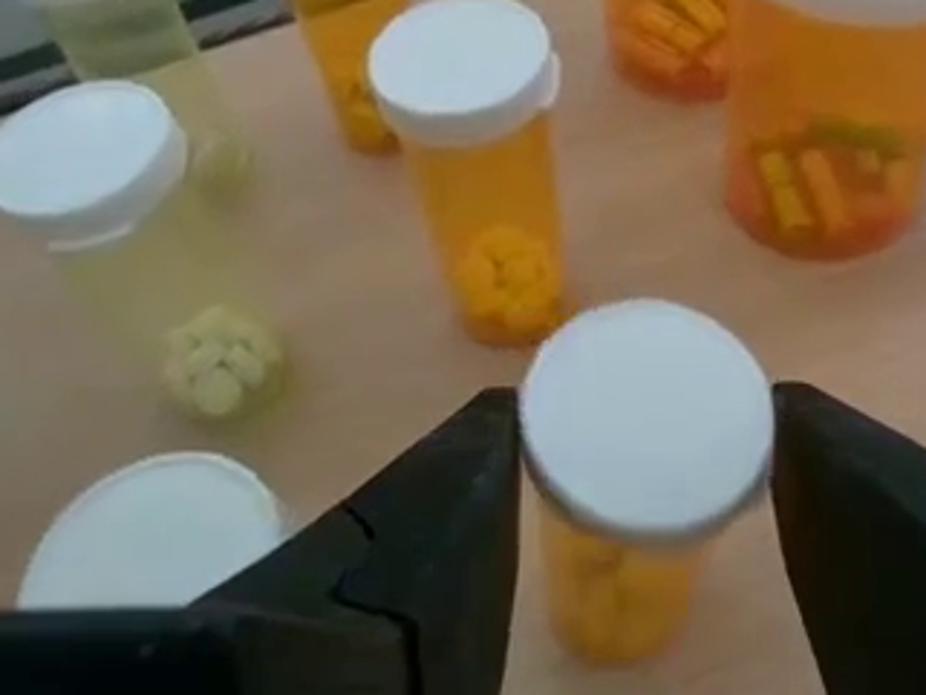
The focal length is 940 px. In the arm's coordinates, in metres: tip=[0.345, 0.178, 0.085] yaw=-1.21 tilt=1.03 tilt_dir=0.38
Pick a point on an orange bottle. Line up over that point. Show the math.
Orange bottle: pixel (630, 494)
Where the gripper would land: (643, 428)
Offset right in the image ≈ -0.002 m
Offset up in the image ≈ -0.015 m
Image right, in the arm's axes = (cos(yaw), sin(yaw)) = (cos(-1.21), sin(-1.21)) = (0.353, -0.936)
Image up, in the arm's axes = (-sin(yaw), cos(yaw)) = (0.936, 0.353)
Move = offset right · image right + offset up · image up = -0.002 · (0.353, -0.936) + (-0.015) · (0.936, 0.353) = (-0.015, -0.003) m
New position = tip + move = (0.345, 0.178) + (-0.015, -0.003) = (0.330, 0.175) m
Length of the move = √((-0.015)² + (-0.003)²) = 0.015 m
Already lined up (within 0.02 m)? 0.015 < 0.02, so yes
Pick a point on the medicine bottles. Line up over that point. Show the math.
Medicine bottles: pixel (488, 171)
Where the gripper would land: (643, 428)
Offset right in the image ≈ -0.021 m
Offset up in the image ≈ 0.045 m
Image right, in the arm's axes = (cos(yaw), sin(yaw)) = (cos(-1.21), sin(-1.21)) = (0.353, -0.936)
Image up, in the arm's axes = (-sin(yaw), cos(yaw)) = (0.936, 0.353)
Move = offset right · image right + offset up · image up = -0.021 · (0.353, -0.936) + 0.045 · (0.936, 0.353) = (0.035, 0.036) m
New position = tip + move = (0.345, 0.178) + (0.035, 0.036) = (0.380, 0.214) m
Length of the move = √(0.035² + 0.036²) = 0.050 m
Already lined up (within 0.02 m)? 0.050 ≥ 0.02, so no
